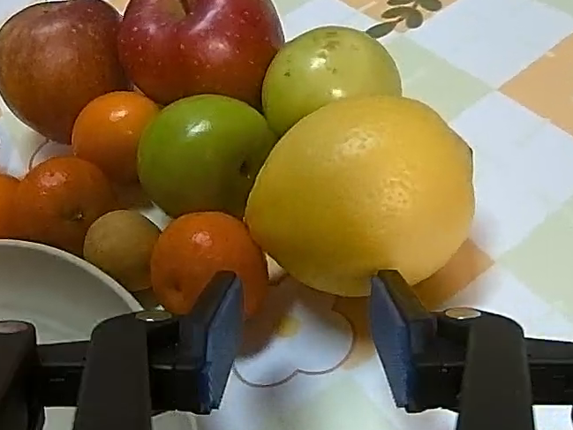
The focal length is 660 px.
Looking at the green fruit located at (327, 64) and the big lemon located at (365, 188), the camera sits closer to the big lemon.
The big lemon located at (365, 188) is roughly 2.3 inches across.
